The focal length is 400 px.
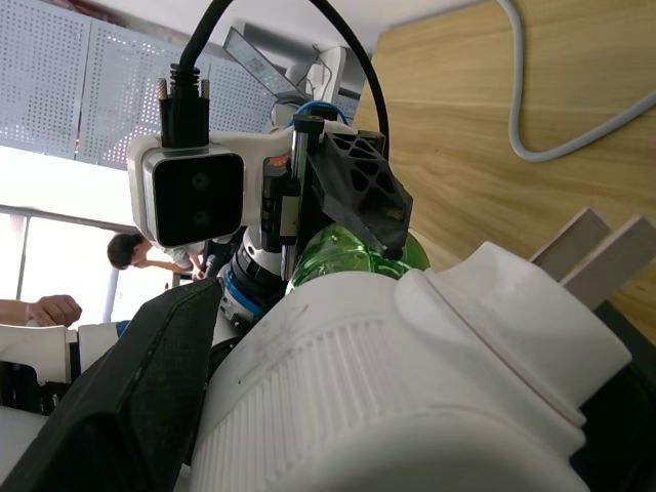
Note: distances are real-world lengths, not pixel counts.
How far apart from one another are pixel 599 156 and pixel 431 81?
28.3 cm

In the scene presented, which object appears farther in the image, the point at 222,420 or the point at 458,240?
the point at 458,240

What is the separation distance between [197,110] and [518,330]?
0.153m

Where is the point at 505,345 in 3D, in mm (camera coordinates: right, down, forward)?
(27, 15, 60)

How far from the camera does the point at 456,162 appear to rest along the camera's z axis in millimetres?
447

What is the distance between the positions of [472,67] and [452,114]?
0.177ft

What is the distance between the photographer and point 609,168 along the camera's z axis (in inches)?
10.99

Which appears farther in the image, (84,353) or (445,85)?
(445,85)

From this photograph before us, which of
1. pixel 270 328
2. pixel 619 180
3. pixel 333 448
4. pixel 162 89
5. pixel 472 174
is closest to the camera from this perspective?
pixel 333 448

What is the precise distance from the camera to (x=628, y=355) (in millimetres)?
62

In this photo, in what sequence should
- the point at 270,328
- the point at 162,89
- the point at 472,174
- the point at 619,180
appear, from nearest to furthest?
the point at 270,328
the point at 162,89
the point at 619,180
the point at 472,174

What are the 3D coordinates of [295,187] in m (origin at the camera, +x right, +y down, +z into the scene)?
(-0.013, -0.025, 0.173)

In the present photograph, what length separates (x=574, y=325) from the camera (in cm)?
5.9

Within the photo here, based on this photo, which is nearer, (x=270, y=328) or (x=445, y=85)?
(x=270, y=328)

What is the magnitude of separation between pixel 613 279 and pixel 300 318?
0.183 feet

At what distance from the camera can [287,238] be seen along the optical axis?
0.615 feet

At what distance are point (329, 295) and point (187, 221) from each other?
0.120 m

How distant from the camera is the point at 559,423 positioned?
0.193 ft

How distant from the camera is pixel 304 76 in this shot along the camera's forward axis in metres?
1.060

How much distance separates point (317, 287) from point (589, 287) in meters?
0.049

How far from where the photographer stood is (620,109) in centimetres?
27.7

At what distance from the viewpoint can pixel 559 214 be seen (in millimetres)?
313

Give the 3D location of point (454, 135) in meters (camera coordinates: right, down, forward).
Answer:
(0.147, -0.126, 0.458)
